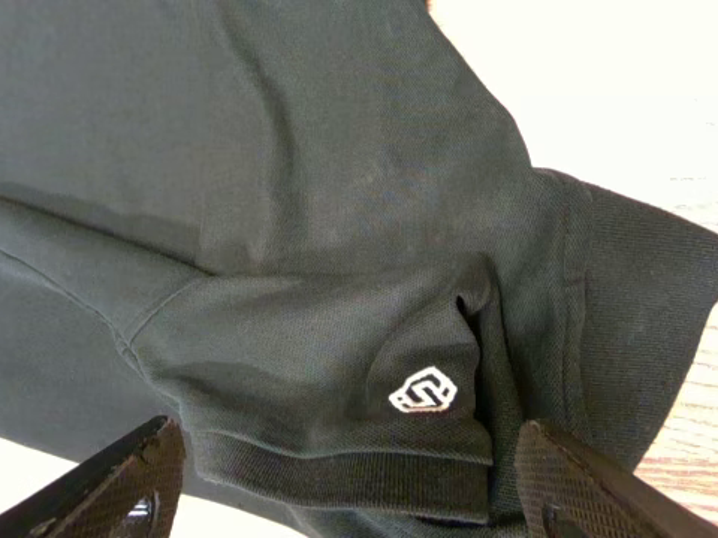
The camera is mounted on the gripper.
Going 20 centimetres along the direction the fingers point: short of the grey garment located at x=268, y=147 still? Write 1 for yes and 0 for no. 0
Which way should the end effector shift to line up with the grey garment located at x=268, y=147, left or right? left
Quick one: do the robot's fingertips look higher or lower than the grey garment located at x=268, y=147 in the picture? lower
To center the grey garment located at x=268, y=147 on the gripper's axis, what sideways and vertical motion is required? left 3.7 centimetres, up 3.0 centimetres
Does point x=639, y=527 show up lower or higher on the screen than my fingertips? lower
